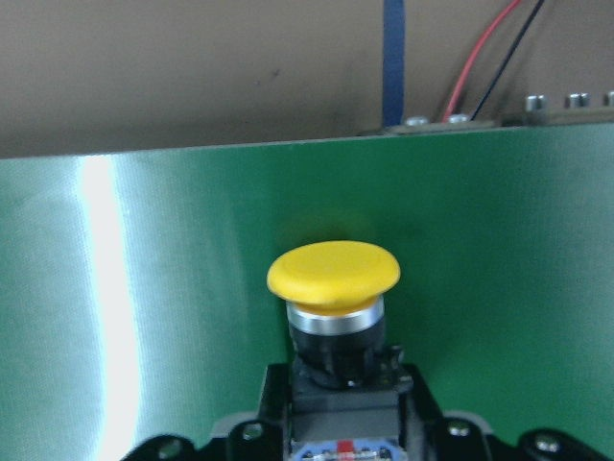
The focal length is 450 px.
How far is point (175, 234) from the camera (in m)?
0.156
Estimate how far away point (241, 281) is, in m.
0.160
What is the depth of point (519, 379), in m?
0.168
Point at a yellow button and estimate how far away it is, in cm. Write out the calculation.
Position in the image: (329, 278)
Edges: (268, 278), (398, 278)
Apparent size = 398 - 268 = 130 px
Real size ≈ 4.2 cm
Distance = focal length × real size / apparent size = 450 × 4.2 / 130 = 14.5 cm
